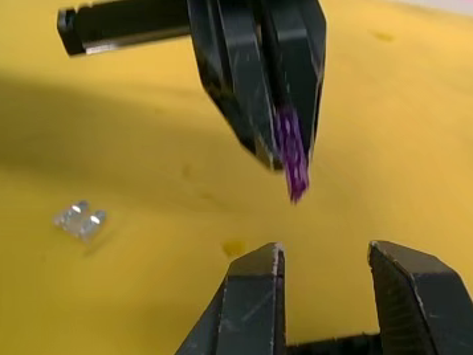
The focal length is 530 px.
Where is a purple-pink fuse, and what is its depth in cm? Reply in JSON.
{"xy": [286, 126], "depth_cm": 12.3}
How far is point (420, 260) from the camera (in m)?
0.09
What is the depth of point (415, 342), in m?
0.07
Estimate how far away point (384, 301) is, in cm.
9.1
